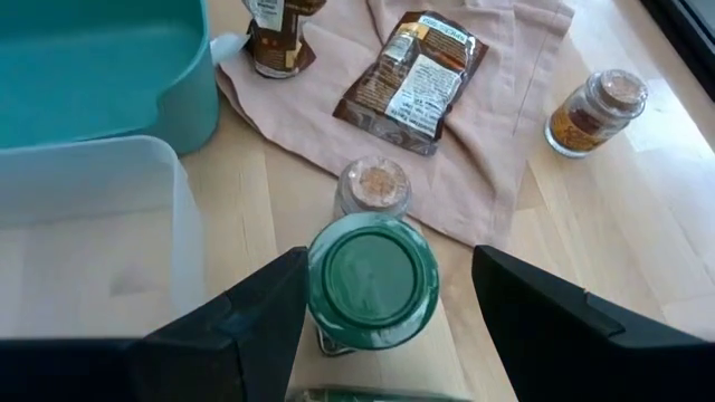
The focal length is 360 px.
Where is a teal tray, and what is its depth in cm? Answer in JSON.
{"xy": [107, 67], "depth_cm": 26.0}
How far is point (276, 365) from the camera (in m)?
0.075
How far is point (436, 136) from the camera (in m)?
0.259
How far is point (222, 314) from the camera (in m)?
0.065
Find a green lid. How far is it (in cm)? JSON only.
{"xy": [373, 264], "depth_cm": 11.7}
